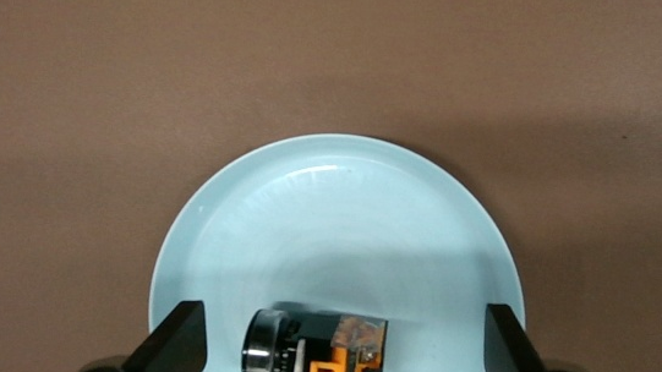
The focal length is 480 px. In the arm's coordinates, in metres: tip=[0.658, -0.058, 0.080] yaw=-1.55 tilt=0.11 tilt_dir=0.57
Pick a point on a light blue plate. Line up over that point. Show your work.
Light blue plate: pixel (337, 223)
Spot straight below the gripper: (364, 270)
Offset right in the picture ≈ -0.014 m
Offset up in the picture ≈ 0.025 m
Picture right, in the arm's axes = (cos(yaw), sin(yaw)) = (cos(-1.55), sin(-1.55)) = (0.021, -1.000)
Picture up, in the arm's axes = (-sin(yaw), cos(yaw)) = (1.000, 0.021)
Move = offset right × picture right + offset up × picture up = -0.014 × (0.021, -1.000) + 0.025 × (1.000, 0.021) = (0.025, 0.015) m
Target = tip + move = (0.658, -0.058) + (0.025, 0.015) = (0.683, -0.043) m
Length of the move = √(0.025² + 0.015²) = 0.029 m
Lined up before moving (within 0.02 m)? 0.029 ≥ 0.02, so no
